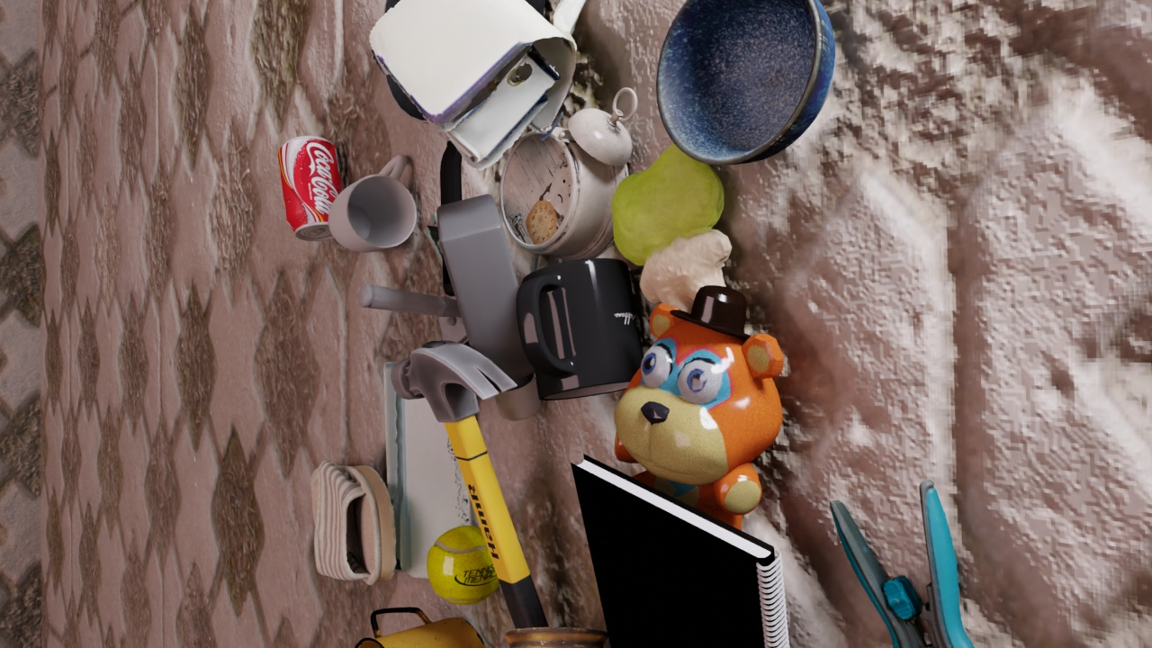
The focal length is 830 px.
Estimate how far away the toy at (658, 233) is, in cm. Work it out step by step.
Opposite edges: (673, 143), (673, 306)
True size: about 10.9 cm
Size in pixels = 306 - 143 = 163 px
Depth = focal length * true size / size in pixels = 830 * 10.9 / 163 = 55.5 cm
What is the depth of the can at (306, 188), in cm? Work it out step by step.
Opposite edges: (305, 136), (320, 240)
True size: about 11.7 cm
Size in pixels = sqrt((320 - 305)^2 + (240 - 136)^2) = 105 px
Depth = focal length * true size / size in pixels = 830 * 11.7 / 105 = 92.5 cm
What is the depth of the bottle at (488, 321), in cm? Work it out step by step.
Opposite edges: (464, 200), (519, 420)
True size: about 17.7 cm
Size in pixels = sqrt((519 - 464)^2 + (420 - 200)^2) = 227 px
Depth = focal length * true size / size in pixels = 830 * 17.7 / 227 = 64.7 cm
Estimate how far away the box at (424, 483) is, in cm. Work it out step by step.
Opposite edges: (394, 363), (421, 578)
True size: about 20.6 cm
Size in pixels = sqrt((421 - 394)^2 + (578 - 363)^2) = 217 px
Depth = focal length * true size / size in pixels = 830 * 20.6 / 217 = 78.8 cm
